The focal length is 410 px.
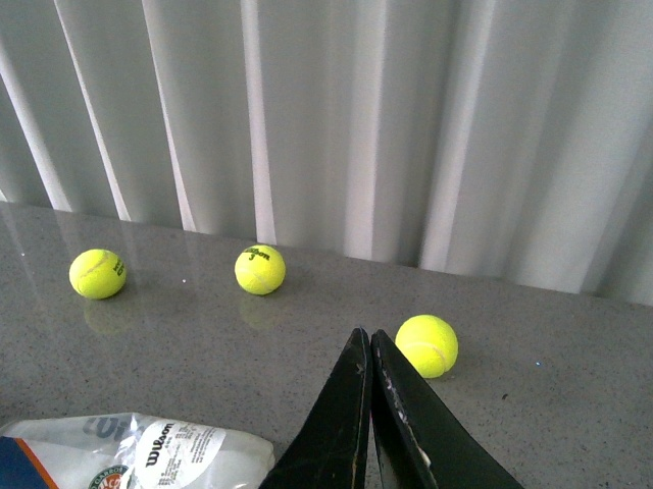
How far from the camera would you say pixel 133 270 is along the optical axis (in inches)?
24.27

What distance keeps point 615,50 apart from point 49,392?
0.72 metres

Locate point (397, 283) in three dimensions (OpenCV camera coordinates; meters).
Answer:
(0.105, 0.051, 0.608)

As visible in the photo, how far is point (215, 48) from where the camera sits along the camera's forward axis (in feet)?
1.89

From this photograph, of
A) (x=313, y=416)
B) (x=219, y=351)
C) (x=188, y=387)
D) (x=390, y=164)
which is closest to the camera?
(x=313, y=416)

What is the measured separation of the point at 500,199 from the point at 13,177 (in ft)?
2.91

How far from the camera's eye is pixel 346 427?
67 millimetres

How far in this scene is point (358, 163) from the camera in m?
0.60

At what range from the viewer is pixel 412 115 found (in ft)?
1.81

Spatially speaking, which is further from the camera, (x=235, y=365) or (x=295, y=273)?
(x=295, y=273)

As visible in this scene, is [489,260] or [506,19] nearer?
[506,19]

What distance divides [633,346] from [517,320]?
13.7 centimetres

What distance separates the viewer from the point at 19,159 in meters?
0.76

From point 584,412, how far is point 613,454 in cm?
4.7

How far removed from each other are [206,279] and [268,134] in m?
0.23

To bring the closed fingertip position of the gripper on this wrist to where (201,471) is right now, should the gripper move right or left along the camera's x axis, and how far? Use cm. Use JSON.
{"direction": "left", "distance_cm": 9.6}

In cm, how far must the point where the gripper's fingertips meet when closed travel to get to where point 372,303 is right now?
47.2

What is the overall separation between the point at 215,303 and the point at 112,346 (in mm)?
135

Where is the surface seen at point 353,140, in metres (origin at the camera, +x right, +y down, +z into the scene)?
(0.038, -0.158, 0.586)

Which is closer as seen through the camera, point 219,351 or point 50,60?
point 219,351

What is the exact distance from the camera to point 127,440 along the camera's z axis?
314 millimetres

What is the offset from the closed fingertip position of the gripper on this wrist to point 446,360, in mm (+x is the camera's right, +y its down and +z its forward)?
(115, 92, 318)

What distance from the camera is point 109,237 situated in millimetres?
694

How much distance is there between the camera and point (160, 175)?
27.77 inches

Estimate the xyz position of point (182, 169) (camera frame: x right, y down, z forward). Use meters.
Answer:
(-0.231, -0.128, 0.646)

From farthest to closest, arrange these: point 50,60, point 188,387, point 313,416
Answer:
point 50,60 → point 188,387 → point 313,416

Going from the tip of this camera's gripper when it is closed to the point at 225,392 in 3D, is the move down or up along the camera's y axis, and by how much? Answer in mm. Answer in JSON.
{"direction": "down", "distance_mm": 129}
